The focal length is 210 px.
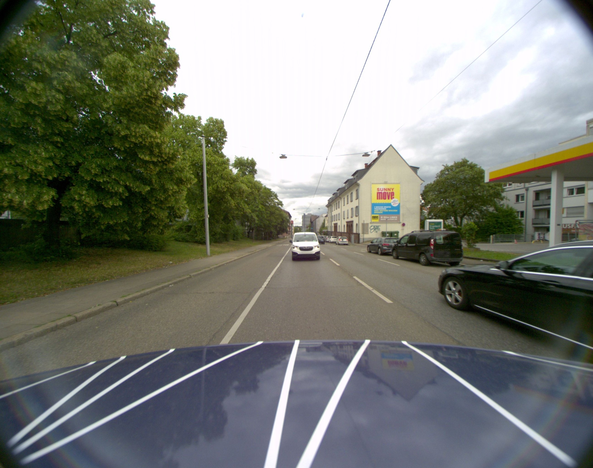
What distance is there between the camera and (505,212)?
99.3 ft

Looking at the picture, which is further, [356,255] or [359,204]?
[359,204]

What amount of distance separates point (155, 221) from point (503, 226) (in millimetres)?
42110

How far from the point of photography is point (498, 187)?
1180 inches

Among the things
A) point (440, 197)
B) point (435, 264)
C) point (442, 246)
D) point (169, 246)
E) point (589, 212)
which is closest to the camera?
point (442, 246)

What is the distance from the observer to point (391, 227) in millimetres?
35683

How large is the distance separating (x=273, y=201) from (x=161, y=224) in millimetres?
31551

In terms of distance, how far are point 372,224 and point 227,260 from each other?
28.3 m

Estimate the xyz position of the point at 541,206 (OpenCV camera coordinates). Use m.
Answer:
(35.85, -4.33, 30.61)

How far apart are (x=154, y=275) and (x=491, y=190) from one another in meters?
40.5

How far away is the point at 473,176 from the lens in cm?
3089

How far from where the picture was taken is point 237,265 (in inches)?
477

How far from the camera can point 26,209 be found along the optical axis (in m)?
5.05

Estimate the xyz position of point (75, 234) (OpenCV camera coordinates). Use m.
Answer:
(-12.28, -0.09, 11.49)

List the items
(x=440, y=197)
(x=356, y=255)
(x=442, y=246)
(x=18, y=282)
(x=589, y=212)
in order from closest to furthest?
(x=18, y=282)
(x=442, y=246)
(x=356, y=255)
(x=589, y=212)
(x=440, y=197)

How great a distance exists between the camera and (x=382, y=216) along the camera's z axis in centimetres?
3550

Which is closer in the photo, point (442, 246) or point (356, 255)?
point (442, 246)

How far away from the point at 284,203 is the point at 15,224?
34412 mm

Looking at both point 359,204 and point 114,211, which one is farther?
point 359,204

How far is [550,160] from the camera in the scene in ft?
33.4

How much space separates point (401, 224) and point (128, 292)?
3745 cm

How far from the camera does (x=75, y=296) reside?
5.51 m

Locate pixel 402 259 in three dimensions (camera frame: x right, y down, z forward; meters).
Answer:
(6.85, 1.48, 13.54)
